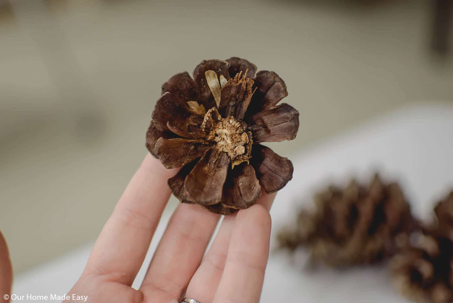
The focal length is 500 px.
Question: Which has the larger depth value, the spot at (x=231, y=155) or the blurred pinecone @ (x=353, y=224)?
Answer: the blurred pinecone @ (x=353, y=224)

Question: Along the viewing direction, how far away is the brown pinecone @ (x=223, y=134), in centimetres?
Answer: around 22.3 cm

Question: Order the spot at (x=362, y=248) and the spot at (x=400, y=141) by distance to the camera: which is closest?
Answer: the spot at (x=362, y=248)

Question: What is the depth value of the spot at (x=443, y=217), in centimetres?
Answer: around 24.1 cm

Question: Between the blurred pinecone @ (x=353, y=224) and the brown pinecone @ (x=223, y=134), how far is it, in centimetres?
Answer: around 9.1 cm

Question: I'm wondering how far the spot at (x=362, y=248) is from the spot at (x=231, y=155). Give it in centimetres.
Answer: around 9.4 cm

